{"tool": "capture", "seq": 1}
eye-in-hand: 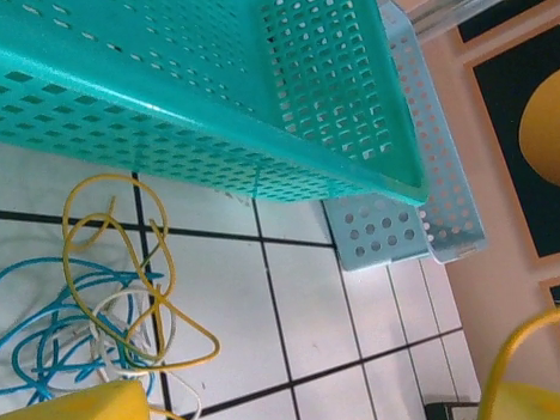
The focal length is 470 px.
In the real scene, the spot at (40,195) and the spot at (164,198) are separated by seven centimetres, point to point.
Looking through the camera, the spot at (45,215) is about twenty-two centimetres away.
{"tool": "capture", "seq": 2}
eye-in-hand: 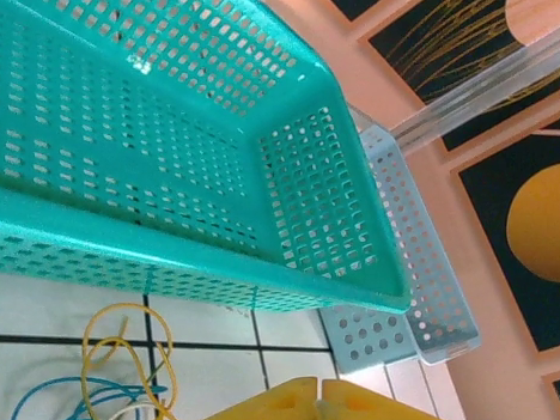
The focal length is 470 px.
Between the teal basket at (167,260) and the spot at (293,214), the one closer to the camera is the teal basket at (167,260).
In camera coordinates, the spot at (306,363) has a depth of forty centimetres.
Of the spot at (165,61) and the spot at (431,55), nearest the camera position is the spot at (165,61).
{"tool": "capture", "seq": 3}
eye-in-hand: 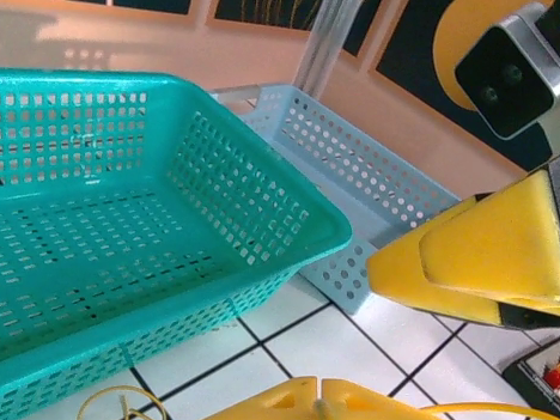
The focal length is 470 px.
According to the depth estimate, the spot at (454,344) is forty-seven centimetres from the camera.
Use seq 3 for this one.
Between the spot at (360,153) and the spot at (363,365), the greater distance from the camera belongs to the spot at (360,153).
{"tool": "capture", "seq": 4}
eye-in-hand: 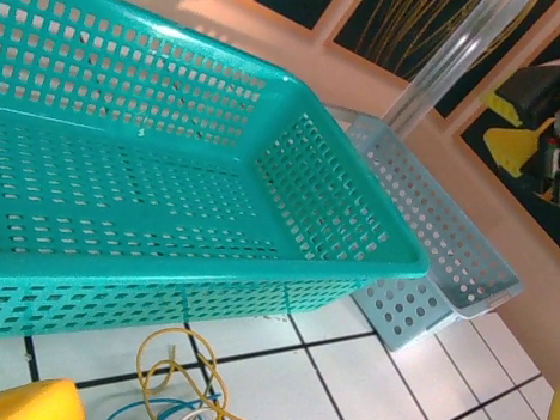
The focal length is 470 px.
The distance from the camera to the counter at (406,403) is forty centimetres.
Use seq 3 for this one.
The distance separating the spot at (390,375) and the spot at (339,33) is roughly fifty-nine centimetres.
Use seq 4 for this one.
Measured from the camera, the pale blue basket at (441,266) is sixty centimetres away.
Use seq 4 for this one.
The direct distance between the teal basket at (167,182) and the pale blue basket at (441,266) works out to thirty-seven centimetres.
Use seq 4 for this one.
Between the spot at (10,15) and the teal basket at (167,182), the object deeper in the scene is the teal basket at (167,182).
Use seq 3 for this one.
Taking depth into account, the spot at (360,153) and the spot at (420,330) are twenty-four centimetres apart.
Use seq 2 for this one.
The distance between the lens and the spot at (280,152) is forty-seven centimetres.
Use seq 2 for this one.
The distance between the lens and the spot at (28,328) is twenty-four centimetres.
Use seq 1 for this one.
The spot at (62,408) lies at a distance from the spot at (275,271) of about twenty-six centimetres.
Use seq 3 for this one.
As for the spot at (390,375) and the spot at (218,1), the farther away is the spot at (218,1).
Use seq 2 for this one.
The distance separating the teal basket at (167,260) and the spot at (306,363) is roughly twenty-five centimetres.
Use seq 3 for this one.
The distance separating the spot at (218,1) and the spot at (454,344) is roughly fifty-two centimetres.
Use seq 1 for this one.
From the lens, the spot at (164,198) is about twenty-eight centimetres away.
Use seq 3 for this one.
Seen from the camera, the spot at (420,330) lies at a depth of forty-seven centimetres.
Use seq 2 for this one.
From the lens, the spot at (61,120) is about thirty-one centimetres away.
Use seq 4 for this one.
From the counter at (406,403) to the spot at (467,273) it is twenty-three centimetres.
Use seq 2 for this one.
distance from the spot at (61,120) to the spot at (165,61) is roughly twelve centimetres
